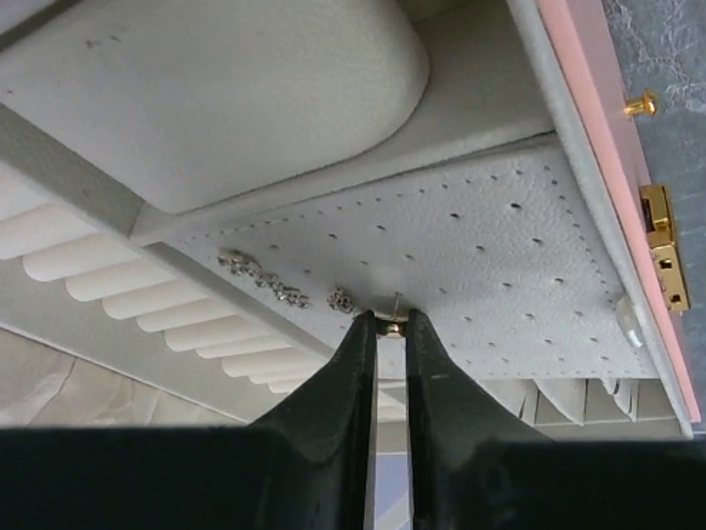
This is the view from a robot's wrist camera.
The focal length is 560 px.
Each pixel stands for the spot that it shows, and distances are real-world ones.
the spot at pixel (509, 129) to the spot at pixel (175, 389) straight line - 17.6 cm
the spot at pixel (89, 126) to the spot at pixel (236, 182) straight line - 2.6 cm
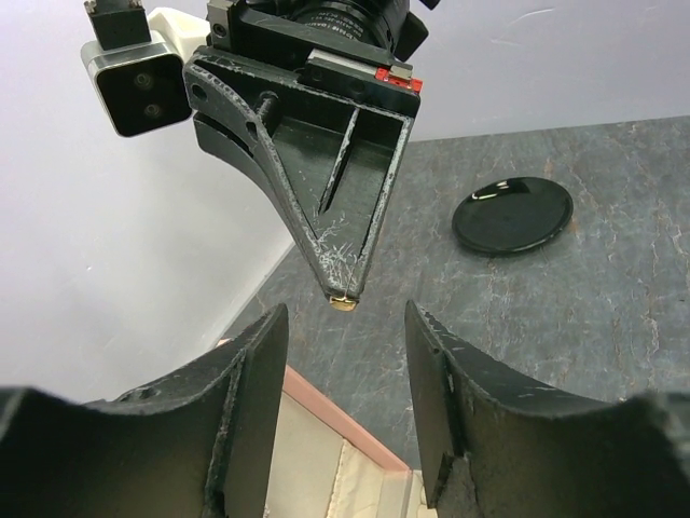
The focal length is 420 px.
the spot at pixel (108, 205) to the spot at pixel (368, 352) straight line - 37.5 cm
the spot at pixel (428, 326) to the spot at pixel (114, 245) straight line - 53.8 cm
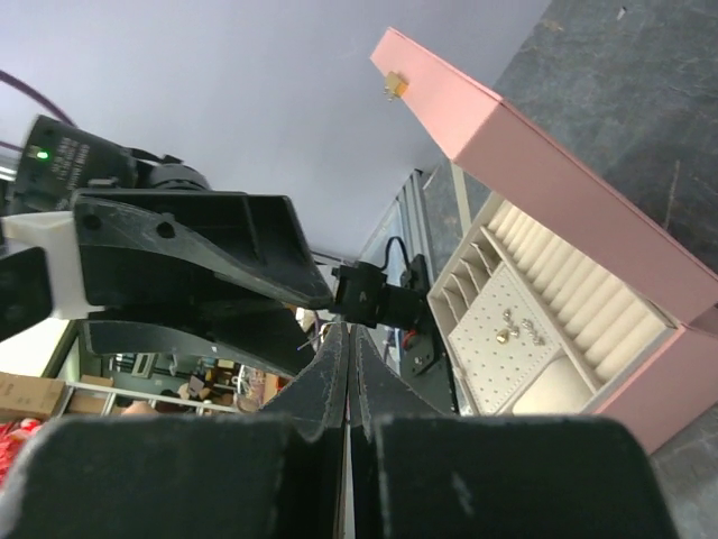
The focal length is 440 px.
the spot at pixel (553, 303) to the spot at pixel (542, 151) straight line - 20.4 cm
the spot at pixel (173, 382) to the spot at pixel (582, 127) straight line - 413.8 cm
